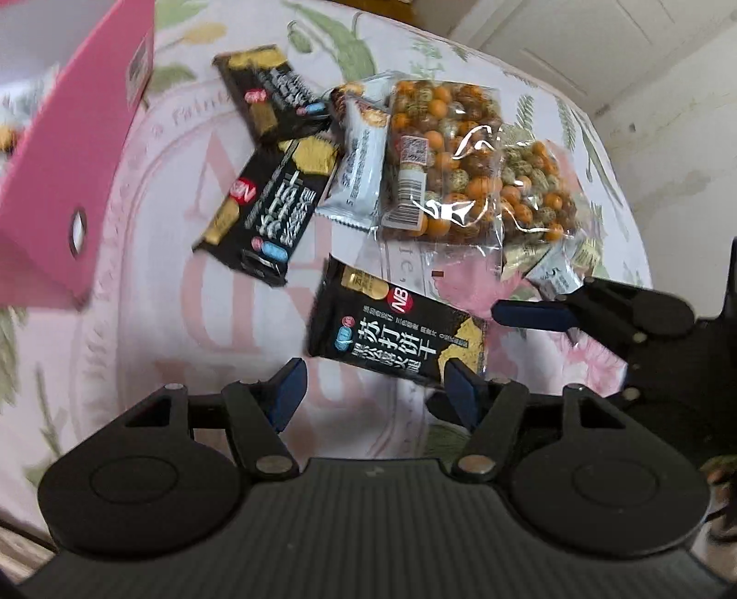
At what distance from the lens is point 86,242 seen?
13.4 cm

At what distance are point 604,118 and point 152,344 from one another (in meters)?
1.982

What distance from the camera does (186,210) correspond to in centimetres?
18.3

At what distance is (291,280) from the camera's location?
199mm

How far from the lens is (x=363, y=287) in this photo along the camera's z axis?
205 millimetres

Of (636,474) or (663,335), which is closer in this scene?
(636,474)

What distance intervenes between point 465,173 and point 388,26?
0.269 meters

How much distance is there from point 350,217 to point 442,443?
6.40 inches

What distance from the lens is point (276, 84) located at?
8.51 inches

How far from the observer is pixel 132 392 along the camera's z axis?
0.141m

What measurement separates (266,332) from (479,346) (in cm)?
13.7

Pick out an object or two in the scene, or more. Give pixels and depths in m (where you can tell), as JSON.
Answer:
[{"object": "white wrapped snack", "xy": [359, 164], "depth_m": 0.217}, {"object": "pink box", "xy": [69, 161]}, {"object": "floral cloth", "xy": [152, 332], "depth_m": 0.155}]

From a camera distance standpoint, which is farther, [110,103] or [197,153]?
[197,153]

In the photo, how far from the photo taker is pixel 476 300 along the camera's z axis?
249mm

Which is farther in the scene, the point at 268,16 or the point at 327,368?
the point at 268,16

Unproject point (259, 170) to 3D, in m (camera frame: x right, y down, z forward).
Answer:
(-0.072, -0.072, 0.201)

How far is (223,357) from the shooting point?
0.169m

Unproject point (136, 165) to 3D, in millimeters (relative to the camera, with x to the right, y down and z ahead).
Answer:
(-153, -77, 174)
